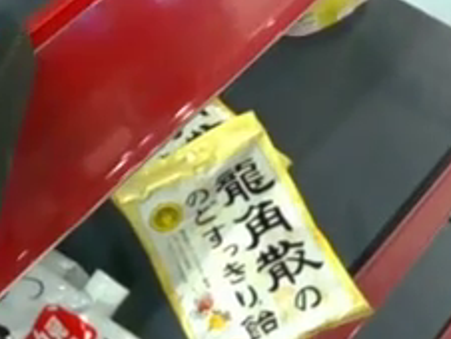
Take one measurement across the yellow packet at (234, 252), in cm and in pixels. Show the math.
Actual size ~ 12.5 cm
Opposite edges: (166, 293), (307, 210)
Size in pixels = sqrt((307 - 166)**2 + (293 - 210)**2) = 164 px
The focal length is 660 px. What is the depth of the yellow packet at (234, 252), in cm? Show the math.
Depth = focal length * actual size / size in pixels = 660 * 12.5 / 164 = 50.3 cm
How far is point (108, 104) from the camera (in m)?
0.132
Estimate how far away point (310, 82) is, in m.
0.609
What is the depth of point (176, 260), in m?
0.506
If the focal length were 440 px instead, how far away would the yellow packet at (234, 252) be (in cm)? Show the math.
Depth = focal length * actual size / size in pixels = 440 * 12.5 / 164 = 33.5 cm
